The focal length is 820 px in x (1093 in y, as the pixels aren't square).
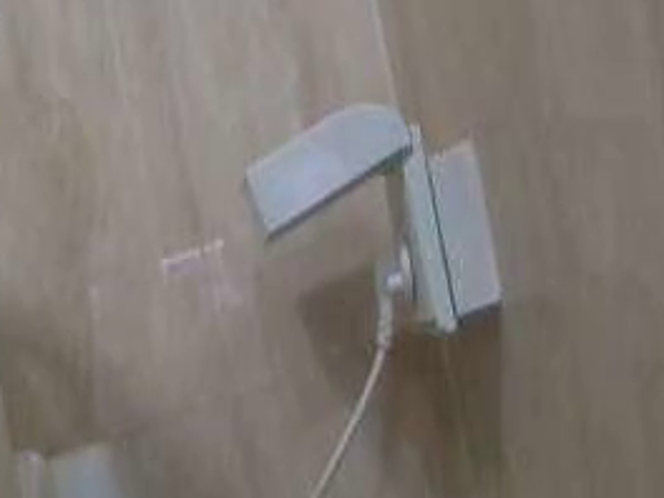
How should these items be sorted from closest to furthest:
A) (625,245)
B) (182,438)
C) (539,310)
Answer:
(625,245) → (539,310) → (182,438)

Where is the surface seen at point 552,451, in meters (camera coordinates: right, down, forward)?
(0.140, 0.097, 0.513)

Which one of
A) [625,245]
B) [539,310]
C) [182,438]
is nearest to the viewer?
[625,245]

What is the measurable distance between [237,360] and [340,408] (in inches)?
3.47

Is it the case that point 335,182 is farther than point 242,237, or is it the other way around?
point 242,237

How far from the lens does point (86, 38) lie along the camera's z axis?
0.676 metres

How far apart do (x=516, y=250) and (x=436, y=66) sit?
0.144 metres

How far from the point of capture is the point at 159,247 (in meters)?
0.661

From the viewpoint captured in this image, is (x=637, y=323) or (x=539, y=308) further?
(x=539, y=308)

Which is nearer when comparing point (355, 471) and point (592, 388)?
point (592, 388)

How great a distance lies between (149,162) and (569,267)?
0.360m

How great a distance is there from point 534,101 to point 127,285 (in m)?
0.345

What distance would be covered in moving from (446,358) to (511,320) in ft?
0.461

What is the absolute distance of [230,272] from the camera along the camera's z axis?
66.7 centimetres

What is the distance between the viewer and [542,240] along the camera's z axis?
1.577 feet

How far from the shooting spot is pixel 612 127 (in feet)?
1.263

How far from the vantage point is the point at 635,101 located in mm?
363

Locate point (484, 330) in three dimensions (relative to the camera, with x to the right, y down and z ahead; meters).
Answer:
(0.110, 0.045, 0.592)

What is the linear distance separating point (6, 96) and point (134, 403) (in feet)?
0.677

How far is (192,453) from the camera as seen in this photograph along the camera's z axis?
0.640 metres

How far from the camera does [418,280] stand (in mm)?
578

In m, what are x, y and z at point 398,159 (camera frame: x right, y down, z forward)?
(0.045, -0.046, 0.571)

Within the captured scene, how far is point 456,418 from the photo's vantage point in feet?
2.193
